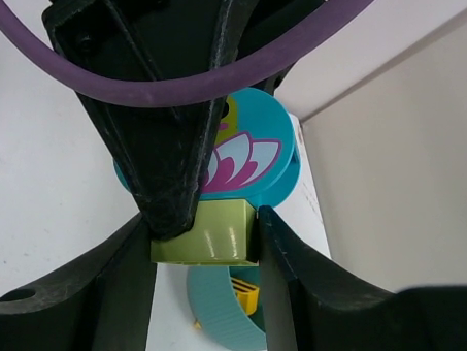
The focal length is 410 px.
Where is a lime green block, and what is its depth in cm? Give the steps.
Pixel: (217, 241)
Edge pixels: (203, 201), (203, 264)
Apparent size = 264 - 201 = 63 px
Physical size ≈ 1.9 cm
Depth = focal length * physical size / apparent size = 410 * 1.9 / 63 = 12.4 cm
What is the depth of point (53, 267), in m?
0.400
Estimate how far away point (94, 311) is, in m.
0.073
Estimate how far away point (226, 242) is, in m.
0.124
